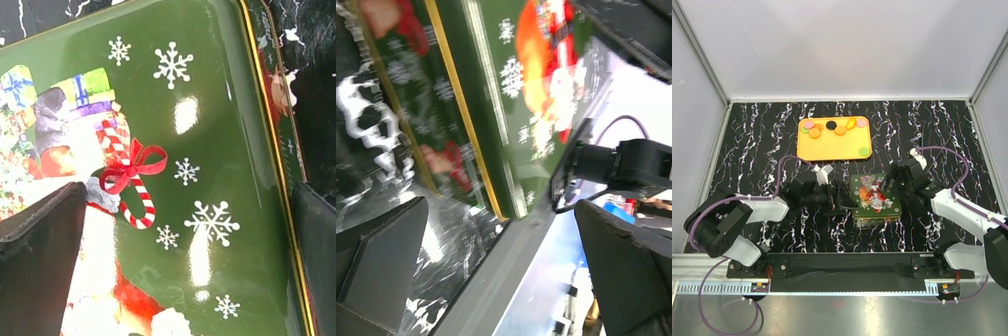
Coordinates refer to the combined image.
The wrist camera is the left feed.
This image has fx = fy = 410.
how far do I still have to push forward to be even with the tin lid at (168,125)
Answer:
6mm ahead.
